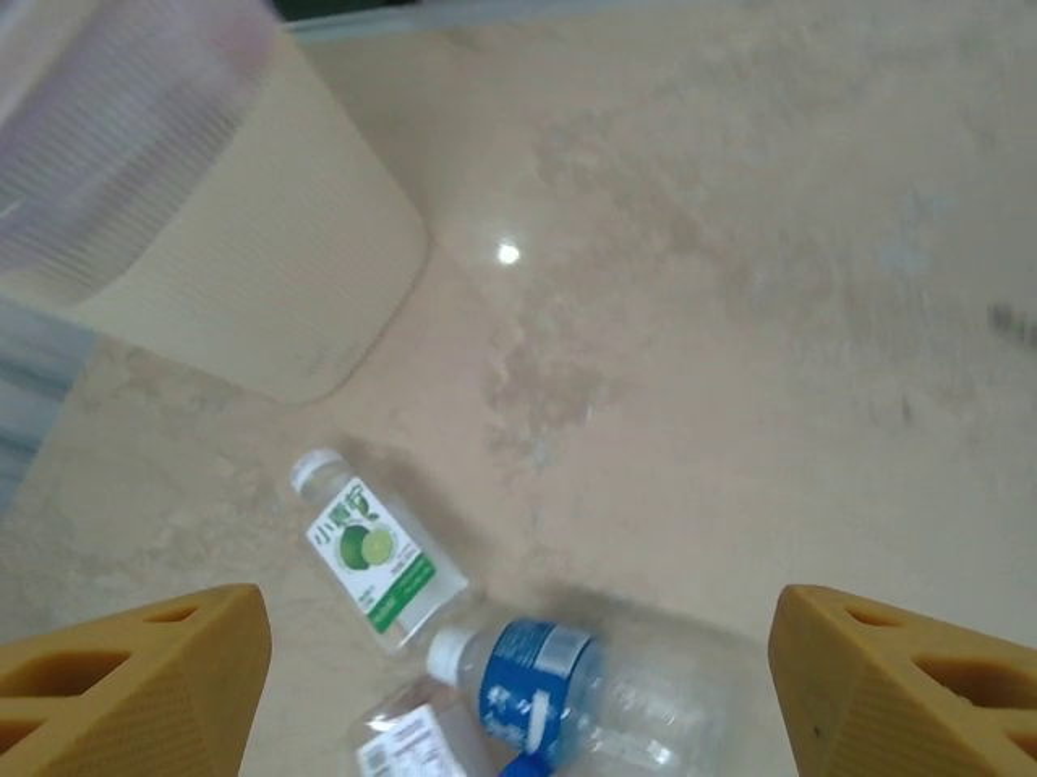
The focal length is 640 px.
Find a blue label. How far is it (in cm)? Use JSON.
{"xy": [527, 700], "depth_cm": 31.2}
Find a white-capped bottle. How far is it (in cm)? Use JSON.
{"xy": [391, 565], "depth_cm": 39.4}
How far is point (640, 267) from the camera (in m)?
0.45
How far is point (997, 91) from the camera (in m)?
0.39
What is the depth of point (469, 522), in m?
0.43
